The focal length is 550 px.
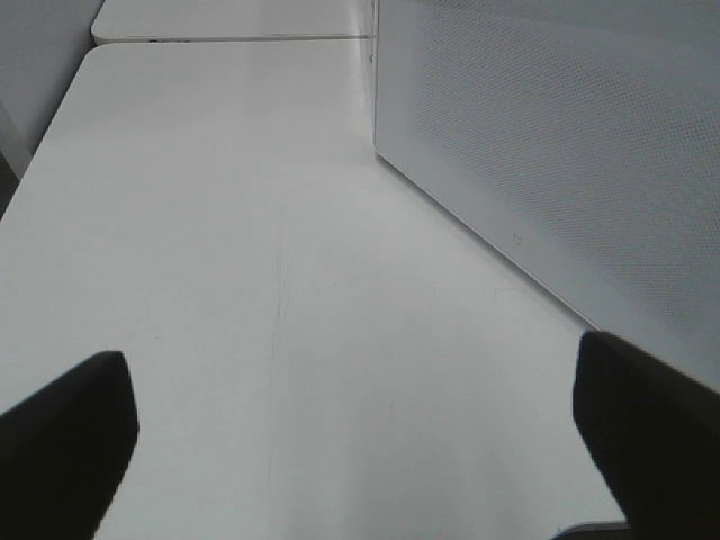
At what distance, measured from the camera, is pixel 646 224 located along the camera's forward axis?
33.4cm

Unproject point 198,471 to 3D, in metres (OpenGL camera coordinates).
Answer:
(-0.102, -0.145, -0.359)

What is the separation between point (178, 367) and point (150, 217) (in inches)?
6.47

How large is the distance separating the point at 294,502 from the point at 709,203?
0.293 meters

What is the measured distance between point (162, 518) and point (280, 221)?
0.254m

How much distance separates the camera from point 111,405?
0.110m

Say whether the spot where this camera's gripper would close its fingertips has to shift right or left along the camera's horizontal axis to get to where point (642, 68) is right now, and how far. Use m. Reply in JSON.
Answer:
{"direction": "right", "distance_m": 0.150}

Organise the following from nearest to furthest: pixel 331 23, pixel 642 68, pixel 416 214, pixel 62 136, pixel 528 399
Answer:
1. pixel 642 68
2. pixel 528 399
3. pixel 416 214
4. pixel 62 136
5. pixel 331 23

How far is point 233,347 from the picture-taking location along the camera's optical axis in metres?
0.419

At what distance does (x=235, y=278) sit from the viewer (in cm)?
46.2

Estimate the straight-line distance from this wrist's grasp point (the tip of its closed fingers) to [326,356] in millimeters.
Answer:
297

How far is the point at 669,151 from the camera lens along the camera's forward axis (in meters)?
0.302

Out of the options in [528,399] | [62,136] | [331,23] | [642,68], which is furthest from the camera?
[331,23]

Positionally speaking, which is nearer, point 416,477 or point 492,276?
point 416,477

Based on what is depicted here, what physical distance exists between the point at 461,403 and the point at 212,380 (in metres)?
0.178

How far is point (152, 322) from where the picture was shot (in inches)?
17.13

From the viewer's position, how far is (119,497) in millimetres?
349

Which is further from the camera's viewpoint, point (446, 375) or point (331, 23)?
point (331, 23)

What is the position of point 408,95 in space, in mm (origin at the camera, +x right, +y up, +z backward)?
(43, 127, -468)

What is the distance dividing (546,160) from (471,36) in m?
0.099

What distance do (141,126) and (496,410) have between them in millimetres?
463

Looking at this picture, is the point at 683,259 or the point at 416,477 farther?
the point at 416,477

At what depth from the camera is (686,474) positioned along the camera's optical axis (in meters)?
0.086

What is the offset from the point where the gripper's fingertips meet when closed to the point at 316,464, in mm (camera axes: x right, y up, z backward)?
(-27, -109, -239)

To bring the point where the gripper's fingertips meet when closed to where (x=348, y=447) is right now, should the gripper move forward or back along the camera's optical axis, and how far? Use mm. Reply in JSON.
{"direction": "forward", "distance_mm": 246}

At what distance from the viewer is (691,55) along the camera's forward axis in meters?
0.272

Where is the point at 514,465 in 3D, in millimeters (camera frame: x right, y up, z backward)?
(100, -141, -358)
